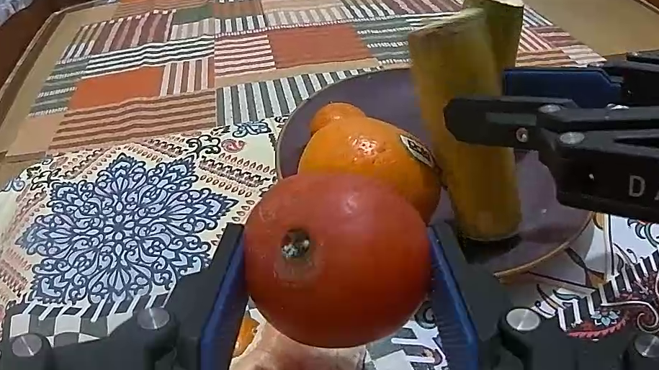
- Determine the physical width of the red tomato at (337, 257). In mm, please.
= 44
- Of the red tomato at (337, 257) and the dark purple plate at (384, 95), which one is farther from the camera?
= dark purple plate
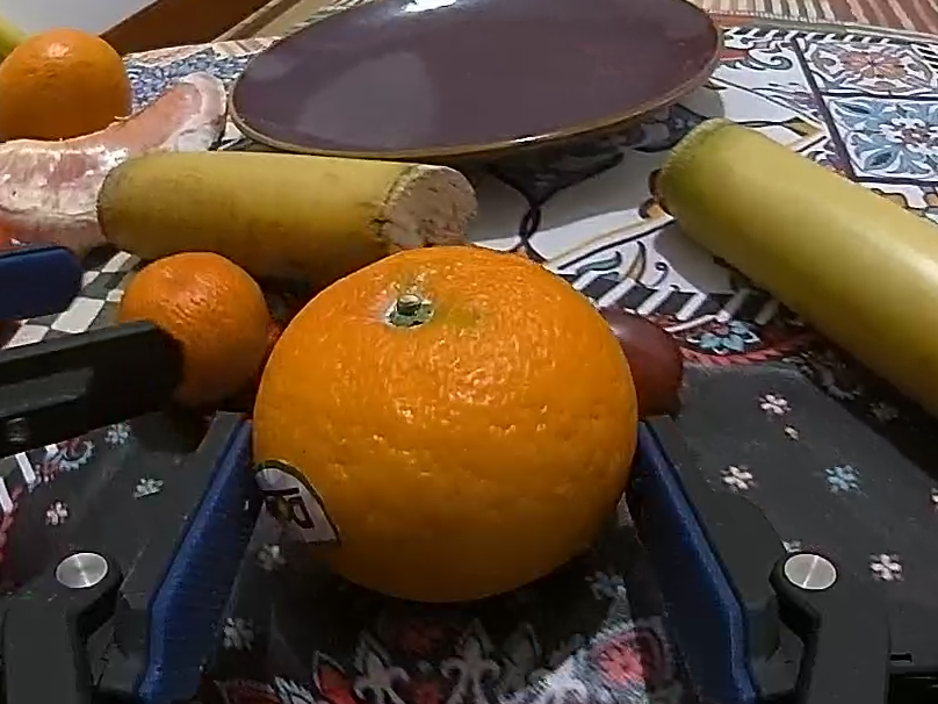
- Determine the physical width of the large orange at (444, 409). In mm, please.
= 56
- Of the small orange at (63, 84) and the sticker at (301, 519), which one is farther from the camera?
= small orange
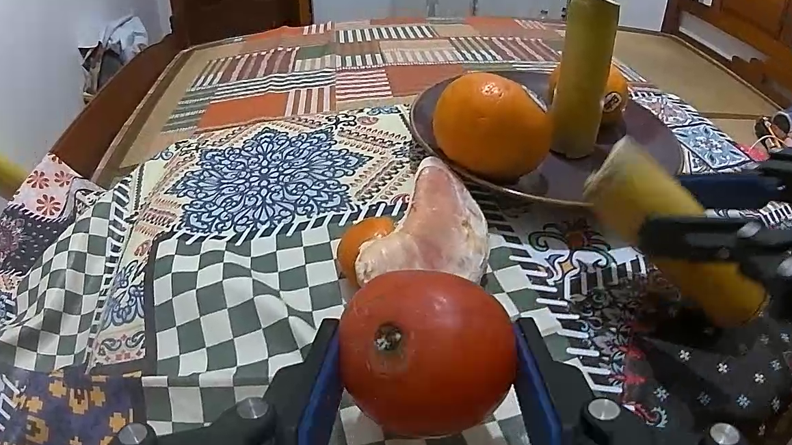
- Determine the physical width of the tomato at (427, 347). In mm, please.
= 44
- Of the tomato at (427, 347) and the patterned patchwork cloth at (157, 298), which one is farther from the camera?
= patterned patchwork cloth
